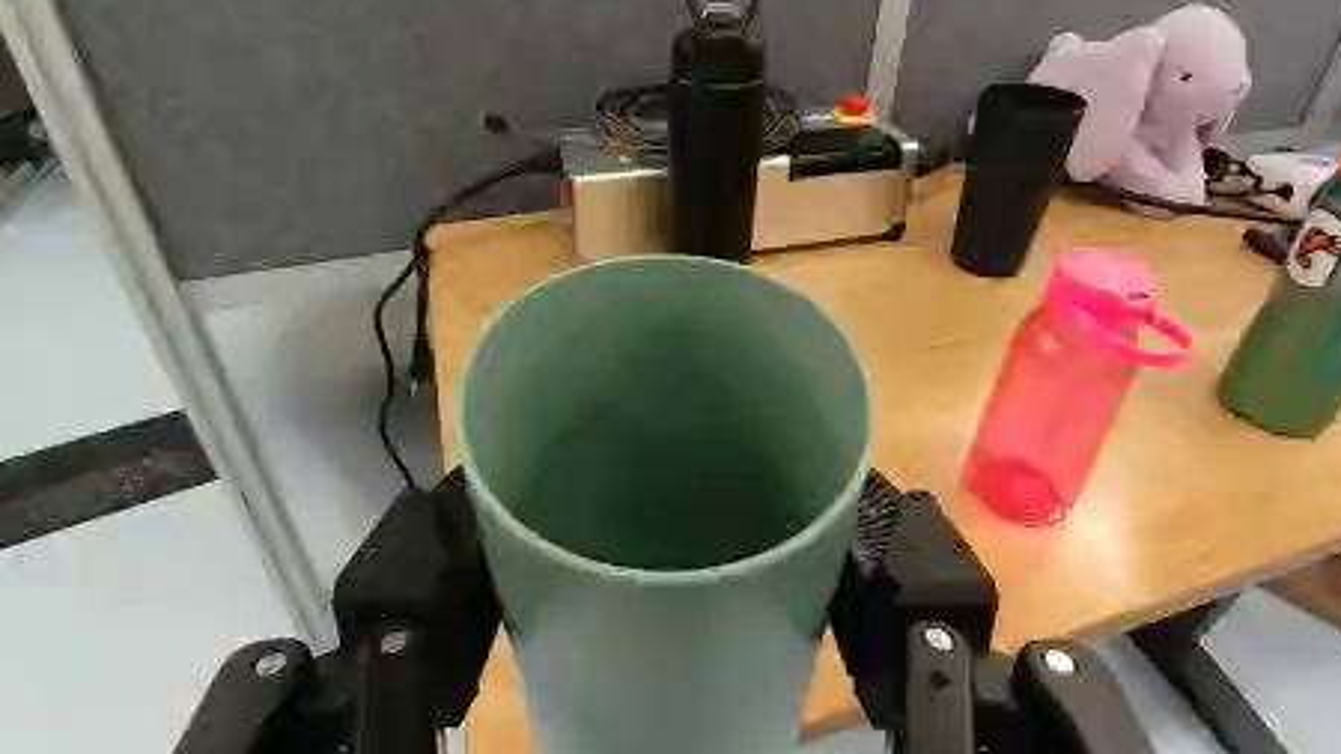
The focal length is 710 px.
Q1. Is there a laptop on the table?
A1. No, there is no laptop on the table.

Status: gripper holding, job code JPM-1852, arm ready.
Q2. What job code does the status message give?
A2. JPM-1852

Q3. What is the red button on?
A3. The red button is on top of the silver metal box at the back of the table.

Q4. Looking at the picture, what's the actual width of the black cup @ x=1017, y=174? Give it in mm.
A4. 80 millimeters.

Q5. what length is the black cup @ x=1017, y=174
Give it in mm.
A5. 182 millimeters.

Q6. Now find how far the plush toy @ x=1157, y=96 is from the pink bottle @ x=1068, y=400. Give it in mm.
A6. 549 millimeters.

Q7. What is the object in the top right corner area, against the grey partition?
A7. A pink stuffed animal

